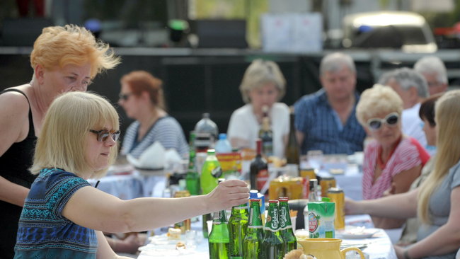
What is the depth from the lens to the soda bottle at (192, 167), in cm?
809.4
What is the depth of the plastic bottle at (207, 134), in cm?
1092.2
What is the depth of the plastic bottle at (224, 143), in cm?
929.7
